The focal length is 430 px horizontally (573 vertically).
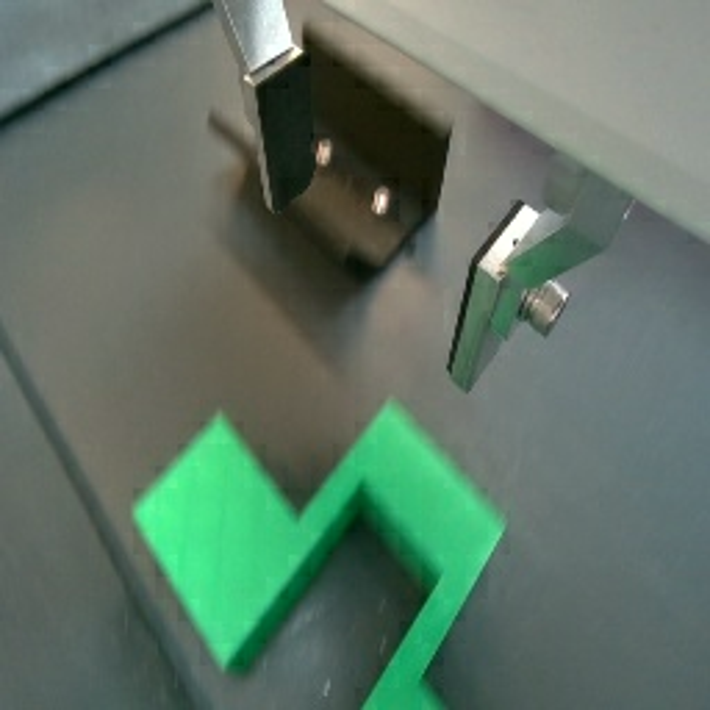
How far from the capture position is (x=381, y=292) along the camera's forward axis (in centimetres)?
25.5

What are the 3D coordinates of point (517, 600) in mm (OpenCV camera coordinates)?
(74, 80, 186)

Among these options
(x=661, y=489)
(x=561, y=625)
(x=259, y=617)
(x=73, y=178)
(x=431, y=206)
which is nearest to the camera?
(x=259, y=617)

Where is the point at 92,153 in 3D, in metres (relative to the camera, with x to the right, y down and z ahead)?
(-0.181, -0.107, 0.305)

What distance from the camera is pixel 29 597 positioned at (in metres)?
0.161

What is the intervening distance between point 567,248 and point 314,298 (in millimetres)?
170

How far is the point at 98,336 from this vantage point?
0.793ft

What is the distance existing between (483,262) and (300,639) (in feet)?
0.452

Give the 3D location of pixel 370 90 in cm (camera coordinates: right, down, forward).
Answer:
(1.4, -12.2, 26.5)

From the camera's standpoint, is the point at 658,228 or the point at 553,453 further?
the point at 658,228

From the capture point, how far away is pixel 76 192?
0.947 ft

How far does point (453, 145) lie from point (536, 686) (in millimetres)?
253

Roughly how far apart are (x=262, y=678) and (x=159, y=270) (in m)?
0.180

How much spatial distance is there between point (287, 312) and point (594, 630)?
0.188 m

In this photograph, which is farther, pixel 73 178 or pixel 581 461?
pixel 73 178

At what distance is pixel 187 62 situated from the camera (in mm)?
351

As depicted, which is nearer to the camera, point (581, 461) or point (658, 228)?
point (581, 461)

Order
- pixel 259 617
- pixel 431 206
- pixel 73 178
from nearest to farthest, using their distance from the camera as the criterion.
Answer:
pixel 259 617 → pixel 431 206 → pixel 73 178

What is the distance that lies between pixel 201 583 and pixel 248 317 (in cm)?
11.8

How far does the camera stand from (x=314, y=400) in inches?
8.88

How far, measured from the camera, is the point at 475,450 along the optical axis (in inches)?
8.44

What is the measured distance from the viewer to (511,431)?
21.9 centimetres

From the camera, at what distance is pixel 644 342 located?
24.1cm
